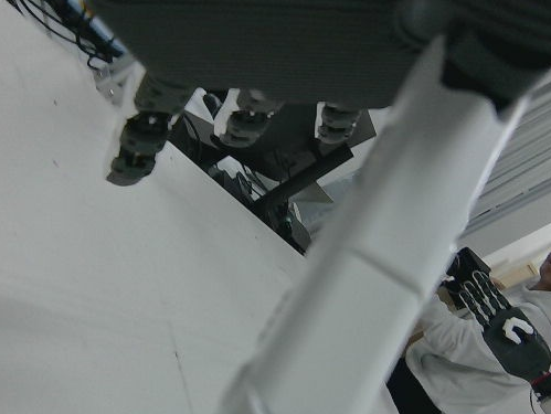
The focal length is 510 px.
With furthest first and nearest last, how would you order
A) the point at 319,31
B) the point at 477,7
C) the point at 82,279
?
the point at 82,279 > the point at 319,31 > the point at 477,7

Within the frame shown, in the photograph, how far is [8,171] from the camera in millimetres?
471

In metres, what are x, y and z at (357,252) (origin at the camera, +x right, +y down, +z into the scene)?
(0.011, 0.006, 0.071)

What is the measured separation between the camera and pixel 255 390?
0.227ft

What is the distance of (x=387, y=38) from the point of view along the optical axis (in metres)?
0.09

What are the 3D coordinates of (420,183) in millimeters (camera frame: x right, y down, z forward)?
(20, -3, 72)

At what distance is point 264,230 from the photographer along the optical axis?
4.047 ft

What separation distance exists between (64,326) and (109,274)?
10.5cm

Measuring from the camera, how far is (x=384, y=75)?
96 mm

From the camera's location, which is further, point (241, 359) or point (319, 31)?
point (241, 359)

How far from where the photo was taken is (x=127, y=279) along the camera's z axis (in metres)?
0.55

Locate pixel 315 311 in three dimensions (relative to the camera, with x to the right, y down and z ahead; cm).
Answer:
(0.6, 1.5, 7.0)

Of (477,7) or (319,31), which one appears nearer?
(477,7)

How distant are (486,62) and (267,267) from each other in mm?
1020

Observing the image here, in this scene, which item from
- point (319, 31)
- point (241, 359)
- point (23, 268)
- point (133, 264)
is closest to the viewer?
point (319, 31)

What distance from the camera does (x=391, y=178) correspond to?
0.240 feet

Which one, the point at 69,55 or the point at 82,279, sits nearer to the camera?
the point at 82,279

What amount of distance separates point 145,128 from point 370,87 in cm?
10.9

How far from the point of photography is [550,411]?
91.6 cm

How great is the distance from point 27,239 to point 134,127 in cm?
31.3

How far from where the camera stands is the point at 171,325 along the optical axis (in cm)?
58.8

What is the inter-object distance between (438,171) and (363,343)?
26 millimetres
